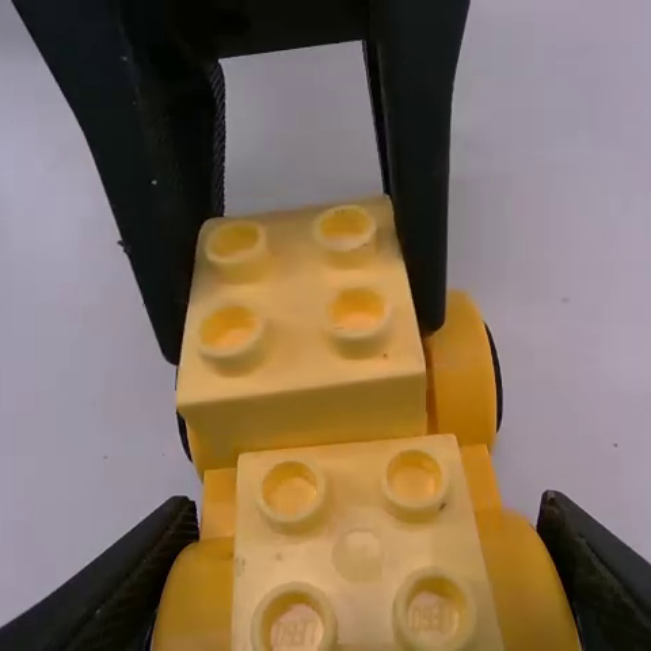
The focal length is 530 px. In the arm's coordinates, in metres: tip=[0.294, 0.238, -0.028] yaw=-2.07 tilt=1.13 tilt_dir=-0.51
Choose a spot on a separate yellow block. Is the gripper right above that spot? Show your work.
Separate yellow block: at (301, 353)
Spot straight below the gripper: (366, 526)
Error right in the picture ≈ -0.009 m
Error up in the picture ≈ 0.014 m
Picture right, in the arm's axes = (cos(yaw), sin(yaw)) = (cos(-2.07), sin(-2.07)) = (-0.479, -0.878)
Picture up, in the arm's axes = (-sin(yaw), cos(yaw)) = (0.878, -0.479)
Move = error right · picture right + error up · picture up = -0.009 · (-0.479, -0.878) + 0.014 · (0.878, -0.479) = (0.017, 0.001) m
New position = tip + move = (0.294, 0.238) + (0.017, 0.001) = (0.311, 0.239) m
Distance to move = √(0.017² + 0.001²) = 0.017 m
Lined up (within 0.02 m)? 0.017 < 0.02, so yes
